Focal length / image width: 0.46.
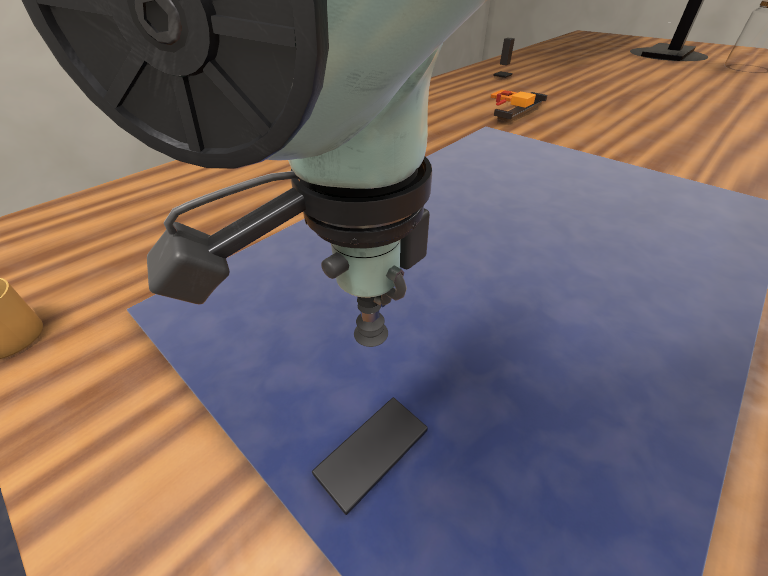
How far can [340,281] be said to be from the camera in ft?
0.71

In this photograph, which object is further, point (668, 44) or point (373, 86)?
point (668, 44)

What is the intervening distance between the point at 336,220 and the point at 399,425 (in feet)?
0.89

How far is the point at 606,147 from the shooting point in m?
0.94

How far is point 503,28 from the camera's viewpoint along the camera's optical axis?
4.09 metres

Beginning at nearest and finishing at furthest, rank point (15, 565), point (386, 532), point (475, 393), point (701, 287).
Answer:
point (386, 532) → point (475, 393) → point (701, 287) → point (15, 565)

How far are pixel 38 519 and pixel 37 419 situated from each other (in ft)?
0.39

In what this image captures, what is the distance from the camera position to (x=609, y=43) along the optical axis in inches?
77.02

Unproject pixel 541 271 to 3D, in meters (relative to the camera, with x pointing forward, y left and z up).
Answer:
(0.562, -0.240, 0.025)

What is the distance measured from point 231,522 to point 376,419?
0.16 metres

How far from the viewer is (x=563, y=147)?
91.0cm

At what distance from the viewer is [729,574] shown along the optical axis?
0.984 feet

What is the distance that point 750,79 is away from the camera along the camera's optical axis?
140.2 centimetres

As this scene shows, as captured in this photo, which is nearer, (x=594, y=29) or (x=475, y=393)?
(x=475, y=393)

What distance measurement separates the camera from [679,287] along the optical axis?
1.746ft

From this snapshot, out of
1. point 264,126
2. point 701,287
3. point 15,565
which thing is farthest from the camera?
point 15,565

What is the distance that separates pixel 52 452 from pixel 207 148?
1.571 feet

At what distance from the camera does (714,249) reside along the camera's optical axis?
59.8 centimetres

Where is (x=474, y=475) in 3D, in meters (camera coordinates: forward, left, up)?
(0.345, -0.085, -0.175)

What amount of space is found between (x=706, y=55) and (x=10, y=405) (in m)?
2.60

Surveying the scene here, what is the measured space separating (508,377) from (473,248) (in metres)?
0.25

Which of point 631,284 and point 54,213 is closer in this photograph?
point 631,284

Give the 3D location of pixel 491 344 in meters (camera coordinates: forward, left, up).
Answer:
(0.459, -0.134, -0.070)
